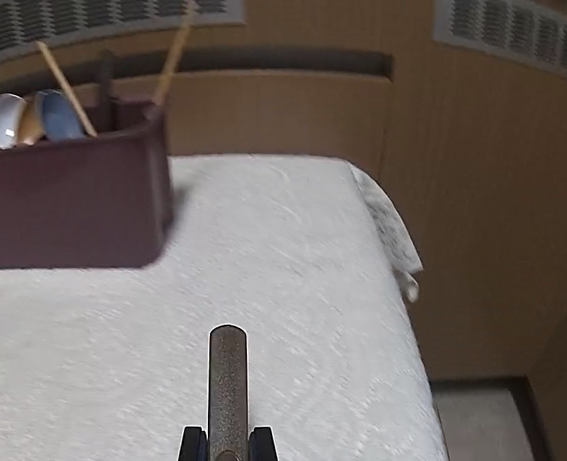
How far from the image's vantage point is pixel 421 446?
18.8 cm

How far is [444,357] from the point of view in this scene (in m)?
0.683

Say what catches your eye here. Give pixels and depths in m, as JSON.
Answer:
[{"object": "grey metal spoon", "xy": [228, 385], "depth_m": 0.122}]

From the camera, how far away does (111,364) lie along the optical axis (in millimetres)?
220

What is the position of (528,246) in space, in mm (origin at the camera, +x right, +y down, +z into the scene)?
(362, 4, 550)

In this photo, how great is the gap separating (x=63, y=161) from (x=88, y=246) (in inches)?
2.75

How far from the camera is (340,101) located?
44.0 centimetres

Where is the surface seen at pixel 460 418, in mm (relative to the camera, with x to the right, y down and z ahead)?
(387, 369, 769)

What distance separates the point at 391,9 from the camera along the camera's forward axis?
1.261ft

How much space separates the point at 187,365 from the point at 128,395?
0.124 feet

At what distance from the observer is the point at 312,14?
0.387 m

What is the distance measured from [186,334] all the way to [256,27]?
0.311 metres

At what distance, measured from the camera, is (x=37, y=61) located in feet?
1.258

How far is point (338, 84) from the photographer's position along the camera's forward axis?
0.430 meters

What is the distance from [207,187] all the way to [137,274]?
0.441ft

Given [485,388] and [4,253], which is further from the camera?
[485,388]

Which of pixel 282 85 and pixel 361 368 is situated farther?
pixel 282 85

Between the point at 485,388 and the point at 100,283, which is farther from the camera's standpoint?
the point at 485,388
